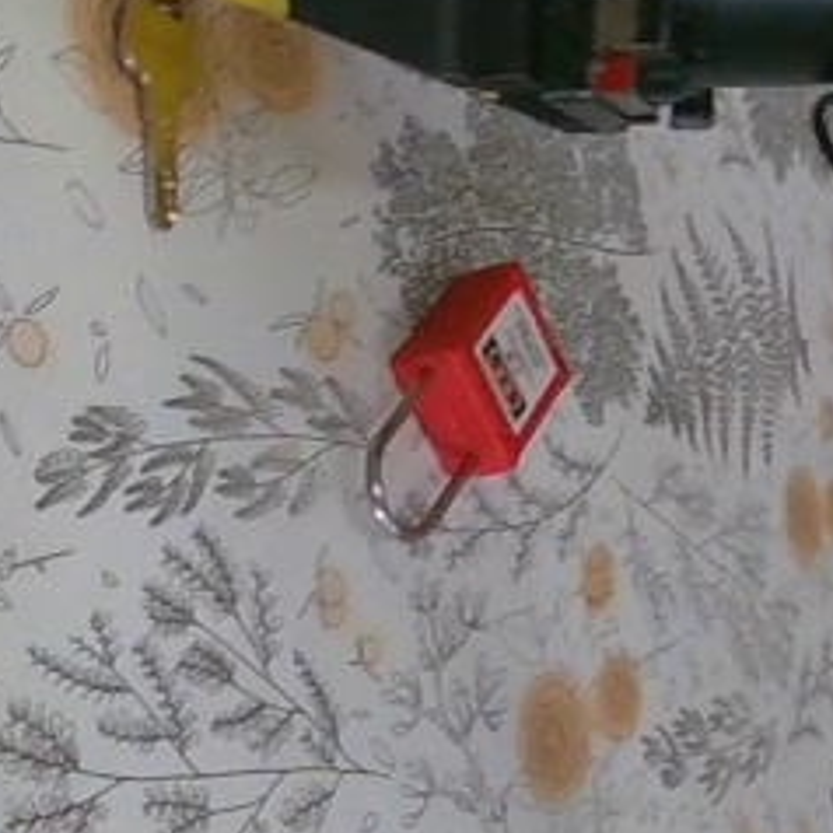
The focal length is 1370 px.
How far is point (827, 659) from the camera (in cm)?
57.0
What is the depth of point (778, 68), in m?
0.243
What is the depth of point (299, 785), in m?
0.313
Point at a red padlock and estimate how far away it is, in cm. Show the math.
Pixel: (477, 372)
Edges: (397, 350), (519, 450)
Size in the image = sqrt((519 - 397)^2 + (450 - 350)^2) = 158 px
Physical size: about 4.1 cm
Depth = focal length * physical size / size in the image = 1370 * 4.1 / 158 = 35.6 cm
